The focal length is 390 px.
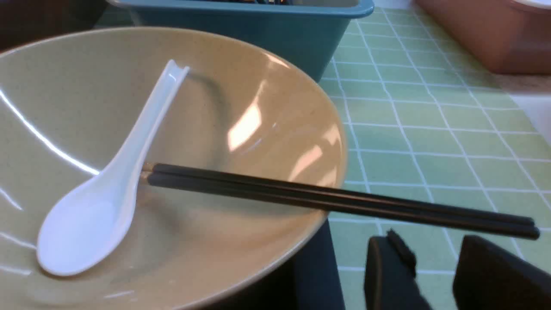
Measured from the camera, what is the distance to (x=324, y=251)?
0.753ft

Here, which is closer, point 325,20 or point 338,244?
point 338,244

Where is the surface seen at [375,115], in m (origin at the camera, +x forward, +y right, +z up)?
(0.387, 0.092, 0.046)

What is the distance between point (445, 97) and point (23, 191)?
391 mm

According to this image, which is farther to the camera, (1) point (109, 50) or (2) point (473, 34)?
(2) point (473, 34)

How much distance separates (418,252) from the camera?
0.267m

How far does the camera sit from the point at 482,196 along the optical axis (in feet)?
1.029

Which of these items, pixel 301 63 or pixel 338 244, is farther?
pixel 301 63

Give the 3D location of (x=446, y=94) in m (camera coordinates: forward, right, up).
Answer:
(0.429, 0.179, 0.075)

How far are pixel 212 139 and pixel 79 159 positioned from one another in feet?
0.307

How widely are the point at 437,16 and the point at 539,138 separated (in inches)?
10.39

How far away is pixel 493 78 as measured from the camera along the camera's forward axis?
46.5 cm

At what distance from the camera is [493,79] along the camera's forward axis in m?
0.463

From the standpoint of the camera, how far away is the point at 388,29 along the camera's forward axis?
21.35 inches

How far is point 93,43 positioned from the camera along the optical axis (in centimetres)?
28.1

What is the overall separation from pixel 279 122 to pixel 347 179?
0.292 feet

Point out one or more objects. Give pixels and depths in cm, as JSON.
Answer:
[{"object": "glossy white spoon", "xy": [108, 202], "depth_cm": 24.1}, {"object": "tan plate", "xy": [258, 86], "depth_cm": 27.1}]

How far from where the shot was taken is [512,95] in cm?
43.8
